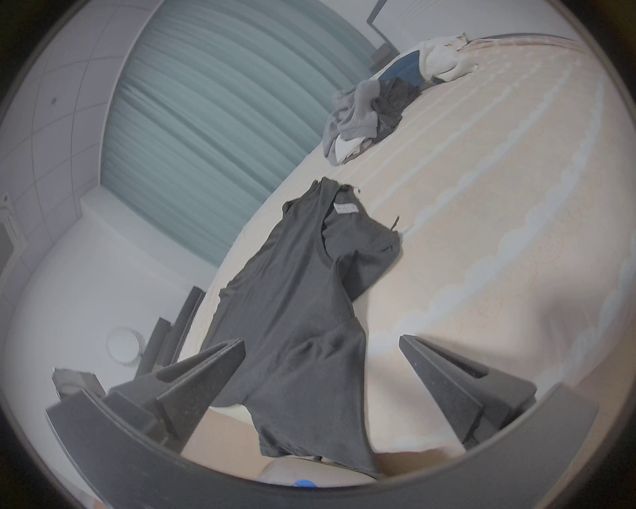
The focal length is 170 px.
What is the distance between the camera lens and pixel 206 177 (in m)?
1.549

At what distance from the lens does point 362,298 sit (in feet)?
0.489

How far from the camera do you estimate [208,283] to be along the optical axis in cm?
233.7

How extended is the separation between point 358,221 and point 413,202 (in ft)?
0.239

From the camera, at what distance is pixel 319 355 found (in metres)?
0.140

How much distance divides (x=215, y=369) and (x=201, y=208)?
7.514 feet

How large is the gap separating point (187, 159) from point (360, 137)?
6.408ft

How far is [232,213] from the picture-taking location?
1883 mm

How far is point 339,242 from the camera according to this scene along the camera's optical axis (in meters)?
0.223

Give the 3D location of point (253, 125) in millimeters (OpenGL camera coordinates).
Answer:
(-571, 1158, -1260)

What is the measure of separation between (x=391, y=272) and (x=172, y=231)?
9.358ft

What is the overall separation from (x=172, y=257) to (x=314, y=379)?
2.830 meters

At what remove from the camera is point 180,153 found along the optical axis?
52.31 inches

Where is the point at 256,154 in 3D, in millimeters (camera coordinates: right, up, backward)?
(-582, 958, -1444)

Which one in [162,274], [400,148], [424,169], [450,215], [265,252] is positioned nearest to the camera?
[450,215]

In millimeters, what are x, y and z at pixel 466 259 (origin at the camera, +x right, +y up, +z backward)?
(101, -3, -94)

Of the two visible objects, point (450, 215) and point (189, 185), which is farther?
point (189, 185)

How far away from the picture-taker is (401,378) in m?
0.089

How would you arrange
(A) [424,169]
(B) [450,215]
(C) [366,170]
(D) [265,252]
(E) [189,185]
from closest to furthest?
(B) [450,215] → (A) [424,169] → (C) [366,170] → (D) [265,252] → (E) [189,185]

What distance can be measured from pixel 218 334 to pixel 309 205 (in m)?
0.411

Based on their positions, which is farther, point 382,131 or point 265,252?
point 265,252

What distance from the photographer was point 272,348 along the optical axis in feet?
0.656

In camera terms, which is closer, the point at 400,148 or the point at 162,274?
the point at 400,148
